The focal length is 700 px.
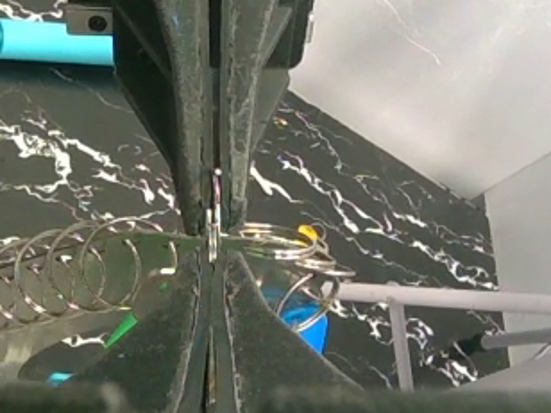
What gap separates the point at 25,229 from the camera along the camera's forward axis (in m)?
0.498

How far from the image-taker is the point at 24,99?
549 mm

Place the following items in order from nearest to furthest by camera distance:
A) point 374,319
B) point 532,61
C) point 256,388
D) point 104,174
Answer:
point 256,388, point 104,174, point 374,319, point 532,61

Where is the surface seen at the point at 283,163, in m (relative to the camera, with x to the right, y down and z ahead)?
(0.007, -0.044, 0.724)

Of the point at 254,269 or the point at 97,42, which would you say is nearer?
the point at 254,269

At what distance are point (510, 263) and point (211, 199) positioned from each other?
797 millimetres

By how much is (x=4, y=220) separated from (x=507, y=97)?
607 mm

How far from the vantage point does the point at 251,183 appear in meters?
0.678

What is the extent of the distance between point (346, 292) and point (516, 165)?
0.505m

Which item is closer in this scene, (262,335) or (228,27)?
(262,335)

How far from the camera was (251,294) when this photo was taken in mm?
117

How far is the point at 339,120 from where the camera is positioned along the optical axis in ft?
2.716

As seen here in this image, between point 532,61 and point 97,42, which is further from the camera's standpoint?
point 532,61

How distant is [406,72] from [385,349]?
327 mm

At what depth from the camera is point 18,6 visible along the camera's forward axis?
1.939 ft

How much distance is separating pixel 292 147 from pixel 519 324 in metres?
0.347

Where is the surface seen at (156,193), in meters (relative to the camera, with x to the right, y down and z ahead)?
(-0.102, -0.011, 0.596)

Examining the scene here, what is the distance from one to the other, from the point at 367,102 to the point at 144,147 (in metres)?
0.354

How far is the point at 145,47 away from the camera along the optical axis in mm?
188

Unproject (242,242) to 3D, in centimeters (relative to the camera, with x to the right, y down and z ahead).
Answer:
(-0.8, 0.8, 16.5)

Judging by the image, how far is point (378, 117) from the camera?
2.907 feet

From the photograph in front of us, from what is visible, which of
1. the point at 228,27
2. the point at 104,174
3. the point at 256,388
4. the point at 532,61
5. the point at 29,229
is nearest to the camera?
the point at 256,388

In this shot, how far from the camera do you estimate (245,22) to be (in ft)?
0.546
